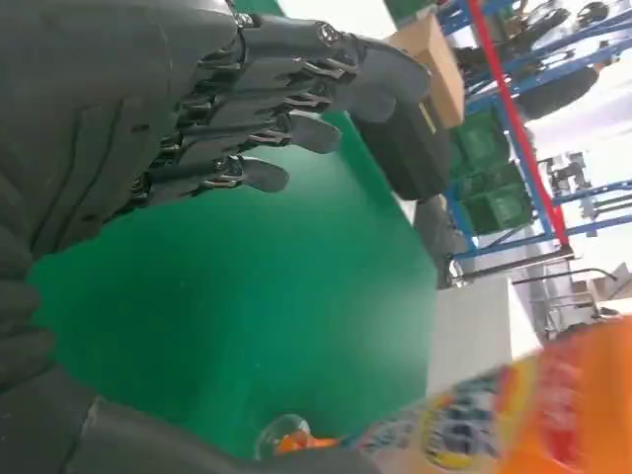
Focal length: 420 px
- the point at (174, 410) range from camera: 30.8 cm
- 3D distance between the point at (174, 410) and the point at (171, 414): 0.3 cm
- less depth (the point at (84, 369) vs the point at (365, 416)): the point at (84, 369)
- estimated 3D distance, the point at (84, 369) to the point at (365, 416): 32.9 cm
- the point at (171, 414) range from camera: 30.6 cm
